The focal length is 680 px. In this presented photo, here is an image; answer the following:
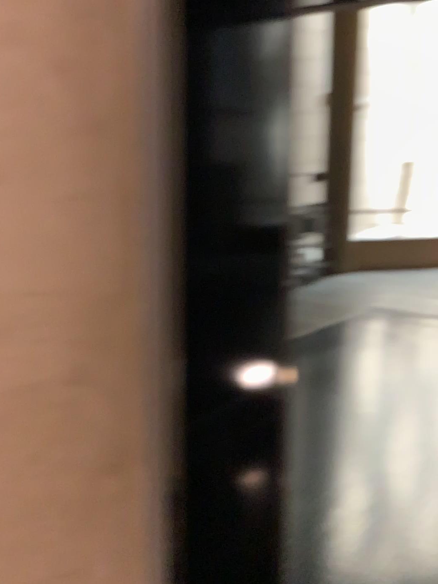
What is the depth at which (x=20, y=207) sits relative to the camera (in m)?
0.66

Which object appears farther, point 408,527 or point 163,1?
point 408,527

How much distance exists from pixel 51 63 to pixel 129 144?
0.40 ft

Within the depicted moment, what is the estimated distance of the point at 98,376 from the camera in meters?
0.76

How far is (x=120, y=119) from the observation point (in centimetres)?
72

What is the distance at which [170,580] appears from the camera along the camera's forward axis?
2.92 ft

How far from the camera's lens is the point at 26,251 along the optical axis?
673 mm

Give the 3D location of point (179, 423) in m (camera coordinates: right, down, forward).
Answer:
(-0.05, 0.16, 0.85)

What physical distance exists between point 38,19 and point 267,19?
42 centimetres

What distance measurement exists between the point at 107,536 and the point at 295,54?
28.0 inches

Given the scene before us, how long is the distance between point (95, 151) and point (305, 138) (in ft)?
1.43

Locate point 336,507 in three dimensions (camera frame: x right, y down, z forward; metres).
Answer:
(0.53, 0.98, 3.13)

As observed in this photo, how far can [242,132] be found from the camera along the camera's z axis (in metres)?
0.96

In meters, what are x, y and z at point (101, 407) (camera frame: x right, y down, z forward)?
(-0.13, 0.13, 0.77)

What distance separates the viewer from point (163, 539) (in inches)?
34.1

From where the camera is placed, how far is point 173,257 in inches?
30.9

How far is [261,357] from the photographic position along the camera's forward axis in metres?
1.04

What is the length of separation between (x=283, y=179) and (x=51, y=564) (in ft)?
2.00

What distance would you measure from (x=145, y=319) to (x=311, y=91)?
48cm
